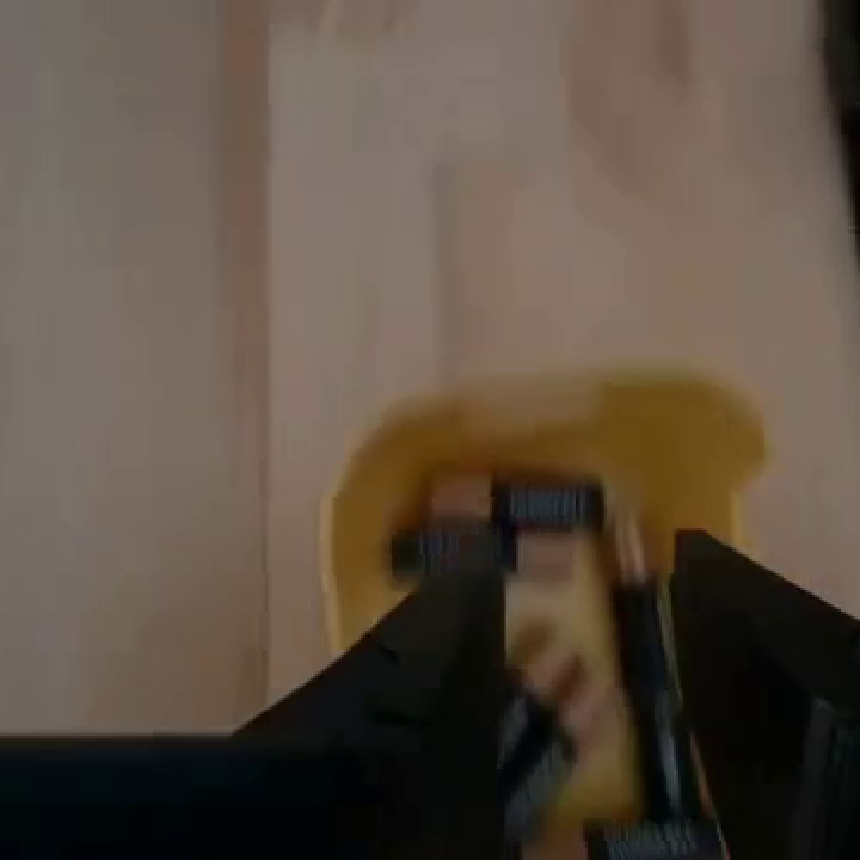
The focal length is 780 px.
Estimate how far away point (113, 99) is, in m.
0.205
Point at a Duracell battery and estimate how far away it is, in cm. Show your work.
Location: (536, 505)
Opposite edges: (428, 498), (602, 509)
Span in pixels = √((602 - 428)² + (509 - 498)²) = 174 px
Physical span ≈ 4.7 cm
Depth = focal length × physical span / span in pixels = 780 × 4.7 / 174 = 21.1 cm
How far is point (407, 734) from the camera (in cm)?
5.7
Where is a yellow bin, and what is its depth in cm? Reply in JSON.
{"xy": [653, 431], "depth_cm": 19.8}
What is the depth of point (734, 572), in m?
0.089
